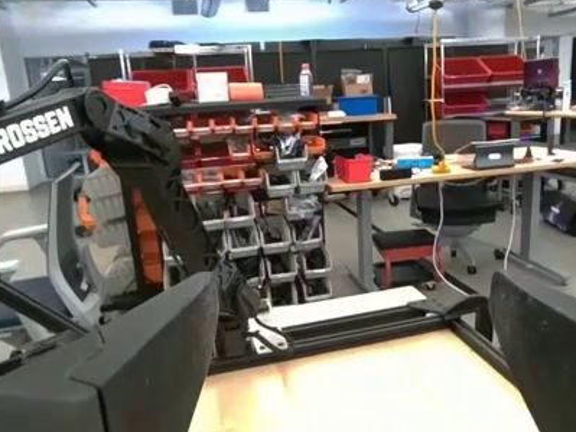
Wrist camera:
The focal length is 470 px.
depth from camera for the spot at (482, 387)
approx. 2.0 feet

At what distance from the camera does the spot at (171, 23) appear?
approx. 17.7 feet

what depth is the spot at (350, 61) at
approx. 16.6 feet

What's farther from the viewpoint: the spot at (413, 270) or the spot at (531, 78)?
the spot at (531, 78)

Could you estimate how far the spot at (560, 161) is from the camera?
approx. 8.5 feet

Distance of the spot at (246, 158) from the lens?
approx. 7.5 feet

